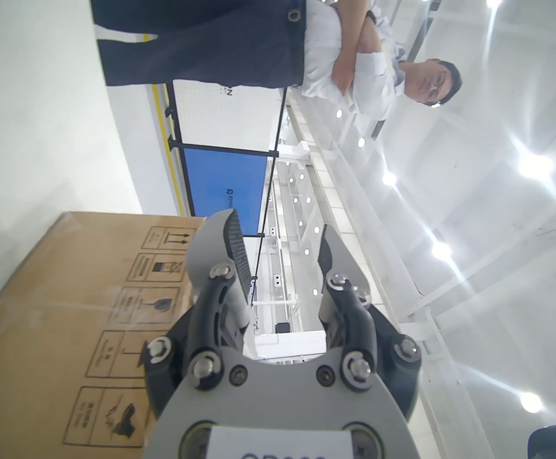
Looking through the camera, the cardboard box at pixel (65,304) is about 157 mm away.
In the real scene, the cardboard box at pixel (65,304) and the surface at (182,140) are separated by 2475 mm, point to point.
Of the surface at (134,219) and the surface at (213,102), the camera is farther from the surface at (213,102).
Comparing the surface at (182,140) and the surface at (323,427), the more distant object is the surface at (182,140).
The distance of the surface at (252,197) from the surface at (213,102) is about 1184 mm.
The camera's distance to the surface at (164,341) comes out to 70 mm.
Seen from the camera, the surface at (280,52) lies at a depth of 672 mm.
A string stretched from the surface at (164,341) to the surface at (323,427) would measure 56 mm.
